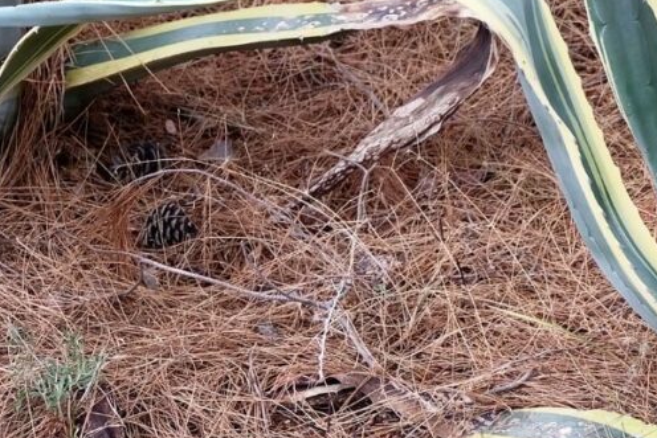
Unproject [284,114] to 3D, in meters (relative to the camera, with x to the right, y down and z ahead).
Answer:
(-0.08, -0.18, 2.29)

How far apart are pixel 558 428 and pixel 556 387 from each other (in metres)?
0.12

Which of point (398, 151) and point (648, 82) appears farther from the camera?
point (398, 151)

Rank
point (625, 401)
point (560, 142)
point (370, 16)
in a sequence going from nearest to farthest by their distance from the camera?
point (560, 142), point (625, 401), point (370, 16)

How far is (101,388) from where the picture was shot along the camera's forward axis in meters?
1.82

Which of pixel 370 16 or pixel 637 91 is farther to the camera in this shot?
pixel 370 16

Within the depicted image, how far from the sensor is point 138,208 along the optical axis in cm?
215

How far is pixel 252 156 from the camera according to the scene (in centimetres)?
222

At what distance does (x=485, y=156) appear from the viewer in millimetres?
2170

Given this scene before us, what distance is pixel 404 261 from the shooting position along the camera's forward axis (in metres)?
1.99

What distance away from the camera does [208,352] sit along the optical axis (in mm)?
1869

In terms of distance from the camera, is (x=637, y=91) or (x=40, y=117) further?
(x=40, y=117)

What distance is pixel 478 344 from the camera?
1823 millimetres

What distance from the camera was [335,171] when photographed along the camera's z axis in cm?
211

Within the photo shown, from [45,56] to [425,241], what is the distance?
0.64m

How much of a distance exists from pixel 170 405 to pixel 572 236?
67 cm

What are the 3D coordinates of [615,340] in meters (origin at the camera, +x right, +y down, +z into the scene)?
(0.40, 0.17, 1.79)

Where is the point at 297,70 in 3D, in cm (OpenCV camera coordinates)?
(-6, -27, 238)

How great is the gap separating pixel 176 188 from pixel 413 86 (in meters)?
0.46

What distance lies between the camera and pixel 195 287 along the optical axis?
2.01m

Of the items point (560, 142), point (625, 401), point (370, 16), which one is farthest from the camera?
point (370, 16)

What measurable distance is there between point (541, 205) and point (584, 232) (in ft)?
2.60

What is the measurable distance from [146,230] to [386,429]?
59 centimetres
